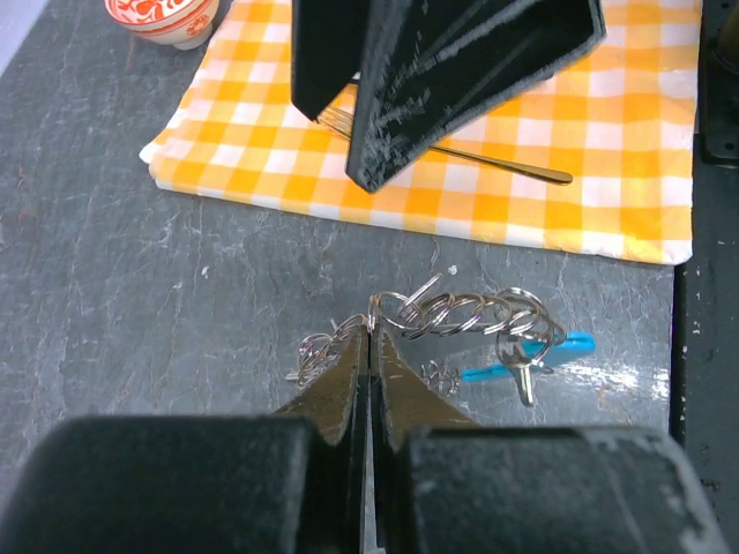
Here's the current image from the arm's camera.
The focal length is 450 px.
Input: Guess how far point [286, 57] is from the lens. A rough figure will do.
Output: Approximately 44 centimeters.
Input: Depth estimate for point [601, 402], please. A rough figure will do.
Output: 29 centimeters from the camera.
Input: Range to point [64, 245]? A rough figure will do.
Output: 41 centimeters from the camera.
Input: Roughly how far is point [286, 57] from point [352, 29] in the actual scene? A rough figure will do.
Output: ~31 centimeters
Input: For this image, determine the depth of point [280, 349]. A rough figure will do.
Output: About 34 centimeters from the camera.
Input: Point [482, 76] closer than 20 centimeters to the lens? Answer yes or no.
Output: Yes.
